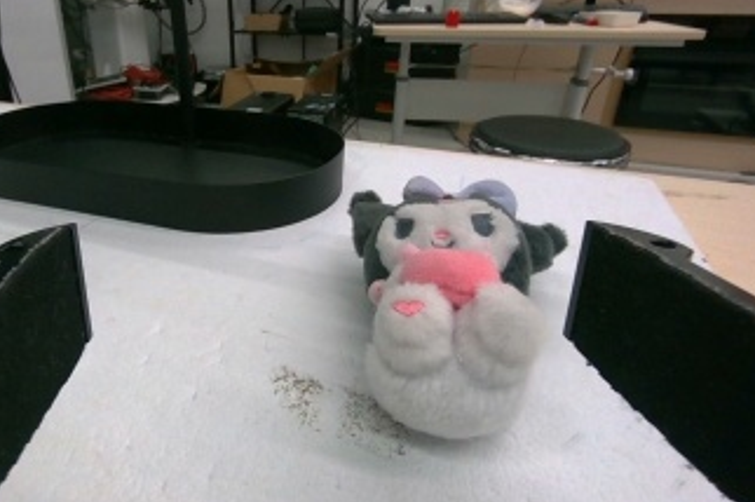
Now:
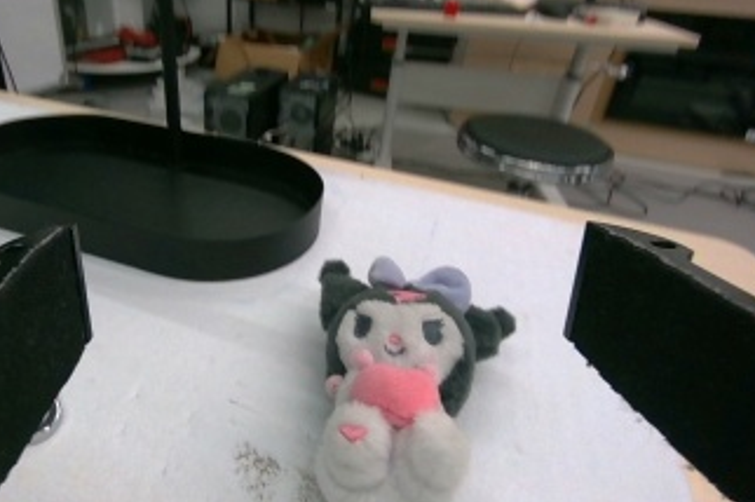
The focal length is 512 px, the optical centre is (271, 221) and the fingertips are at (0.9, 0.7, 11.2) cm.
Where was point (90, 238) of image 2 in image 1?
[105, 200]
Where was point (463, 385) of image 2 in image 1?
[522, 279]
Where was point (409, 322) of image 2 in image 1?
[456, 215]
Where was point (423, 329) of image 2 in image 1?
[472, 222]
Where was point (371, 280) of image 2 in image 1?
[407, 194]
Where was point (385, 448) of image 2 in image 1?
[447, 321]
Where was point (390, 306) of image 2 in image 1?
[432, 206]
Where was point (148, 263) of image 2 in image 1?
[167, 220]
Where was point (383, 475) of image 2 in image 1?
[447, 353]
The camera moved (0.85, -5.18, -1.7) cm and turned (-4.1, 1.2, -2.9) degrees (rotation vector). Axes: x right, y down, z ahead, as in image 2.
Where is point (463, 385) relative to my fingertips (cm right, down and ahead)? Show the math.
In image 1: (522, 279)
Lens distortion: small
Corrected for the turn = (522, 279) rotated by (4.1, -1.2, 2.9) degrees = (505, 254)
Shift in y = 254 − 385 = -131 px
Pixels from centre = 254 − 221 = 33 px
Depth = (focal length × move down − pixels from centre × move ahead) ÷ shift = (512 × (-5.18) − 33 × (-1.7)) ÷ (-131) = (-2652.16 − (-56.1)) ÷ (-131) = -2596.06 ÷ (-131) = 19.8 cm
Right of the camera = (x − centre x) × depth ÷ focal length = (463 − 271) × 19.8 ÷ 512 = 7.4 cm
Down from the camera = (y − centre y) × depth ÷ focal length = (385 − 221) × 19.8 ÷ 512 = 6.3 cm
From the fingertips = (right, down, depth) − fingertips = (7.4, 6.3, 19.8) − (0.9, 0.7, 11.2) = (6.5, 5.6, 8.6) cm
Is that point where the fingertips would close? no
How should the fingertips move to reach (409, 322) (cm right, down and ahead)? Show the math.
In image 1: (456, 215)
Lens distortion: small
Corrected for the turn = (456, 215) rotated by (4.1, -1.2, 2.9) degrees = (445, 188)
Shift in y = 188 − 322 = -134 px
Pixels from centre = 188 − 221 = -33 px
Depth = (focal length × move down − pixels from centre × move ahead) ÷ shift = (512 × (-5.18) − (-33) × (-1.7)) ÷ (-134) = (-2652.16 − 56.1) ÷ (-134) = -2708.26 ÷ (-134) = 20.2 cm
Right of the camera = (x − centre x) × depth ÷ focal length = (409 − 271) × 20.2 ÷ 512 = 5.4 cm
Down from the camera = (y − centre y) × depth ÷ focal length = (322 − 221) × 20.2 ÷ 512 = 4.0 cm
From the fingertips = (right, down, depth) − fingertips = (5.4, 4.0, 20.2) − (0.9, 0.7, 11.2) = (4.5, 3.3, 9.0) cm
Is that point where the fingertips would close? no
